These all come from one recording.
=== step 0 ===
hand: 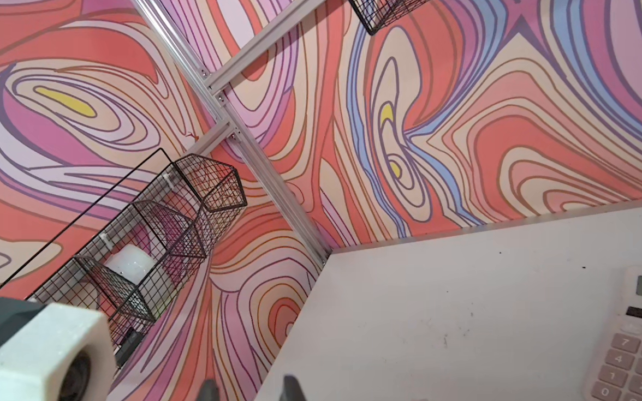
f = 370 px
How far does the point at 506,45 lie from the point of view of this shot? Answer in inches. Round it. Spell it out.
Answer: Twenty-two inches.
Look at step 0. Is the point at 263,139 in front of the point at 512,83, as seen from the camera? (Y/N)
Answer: N.
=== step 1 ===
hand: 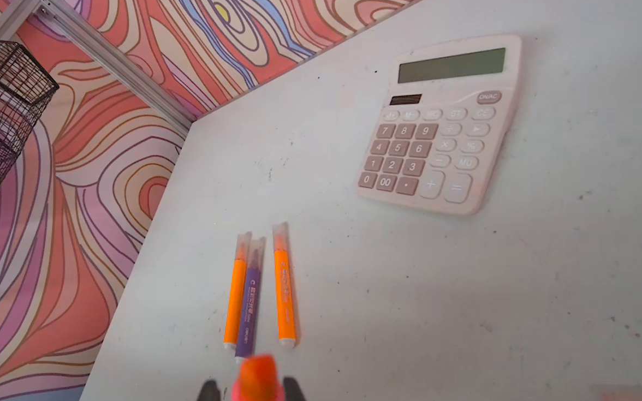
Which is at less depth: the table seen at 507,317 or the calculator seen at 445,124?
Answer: The table.
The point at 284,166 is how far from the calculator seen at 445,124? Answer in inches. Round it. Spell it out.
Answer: Nine inches.
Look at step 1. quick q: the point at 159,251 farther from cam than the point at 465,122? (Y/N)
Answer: Y.
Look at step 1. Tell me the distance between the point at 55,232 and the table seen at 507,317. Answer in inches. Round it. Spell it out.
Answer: Twenty-six inches.
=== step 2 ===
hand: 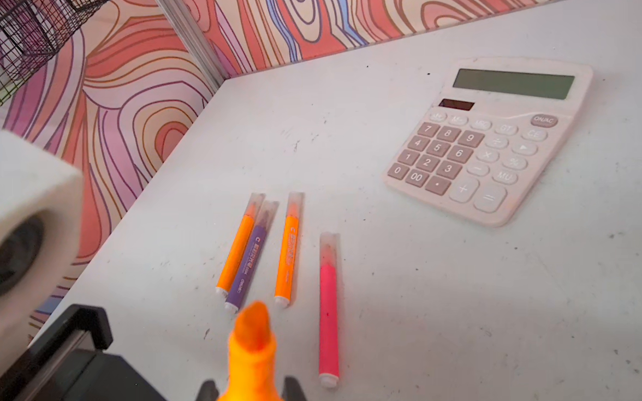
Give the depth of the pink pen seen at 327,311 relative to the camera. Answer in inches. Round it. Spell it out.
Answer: Thirteen inches.
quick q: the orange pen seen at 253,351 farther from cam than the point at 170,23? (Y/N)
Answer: N.
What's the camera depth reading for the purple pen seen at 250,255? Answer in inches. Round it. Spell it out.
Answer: Sixteen inches.
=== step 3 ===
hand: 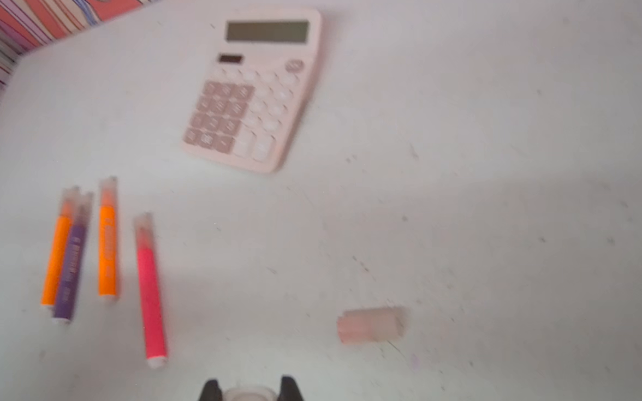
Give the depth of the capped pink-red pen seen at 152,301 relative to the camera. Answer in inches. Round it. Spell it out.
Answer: Twelve inches.
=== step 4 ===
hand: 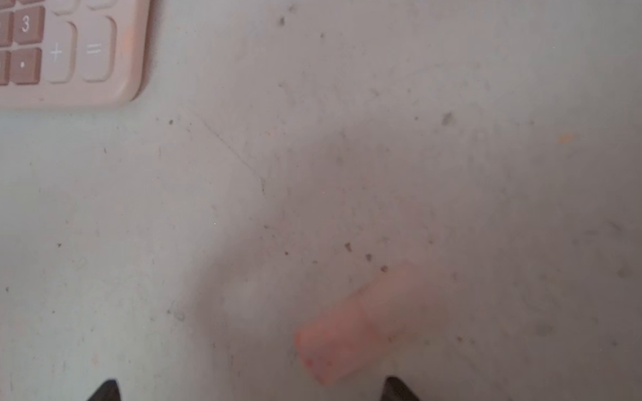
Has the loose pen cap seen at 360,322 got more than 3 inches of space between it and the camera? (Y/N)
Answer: Y.
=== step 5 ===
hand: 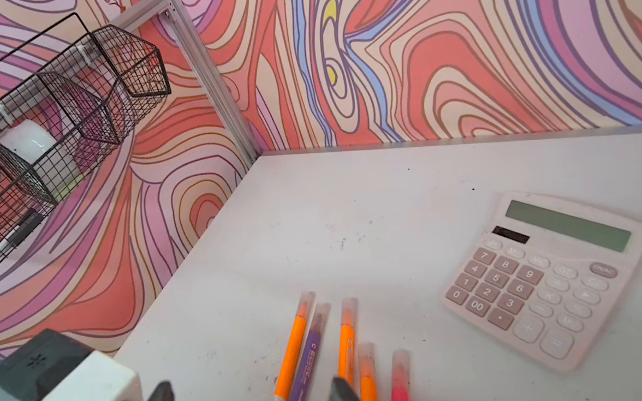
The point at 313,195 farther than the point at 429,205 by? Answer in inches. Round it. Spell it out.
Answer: Five inches.
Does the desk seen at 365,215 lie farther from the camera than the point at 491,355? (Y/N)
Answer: Y.
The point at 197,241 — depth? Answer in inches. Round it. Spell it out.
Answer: Twenty-seven inches.
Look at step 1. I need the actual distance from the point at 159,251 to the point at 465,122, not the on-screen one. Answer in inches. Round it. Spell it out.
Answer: Nineteen inches.
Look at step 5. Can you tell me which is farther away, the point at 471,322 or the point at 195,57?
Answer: The point at 195,57.
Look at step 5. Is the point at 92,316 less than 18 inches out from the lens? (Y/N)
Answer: N.
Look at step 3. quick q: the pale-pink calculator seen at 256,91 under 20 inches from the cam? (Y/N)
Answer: Y.
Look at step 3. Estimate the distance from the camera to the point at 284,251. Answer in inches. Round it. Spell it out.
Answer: Eleven inches.
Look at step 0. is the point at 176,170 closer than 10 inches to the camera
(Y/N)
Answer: N.
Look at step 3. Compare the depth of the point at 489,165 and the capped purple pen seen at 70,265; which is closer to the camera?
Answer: The point at 489,165.
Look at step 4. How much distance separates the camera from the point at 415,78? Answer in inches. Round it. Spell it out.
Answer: Four inches.
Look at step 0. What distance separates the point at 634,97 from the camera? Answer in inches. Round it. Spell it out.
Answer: Twenty-one inches.
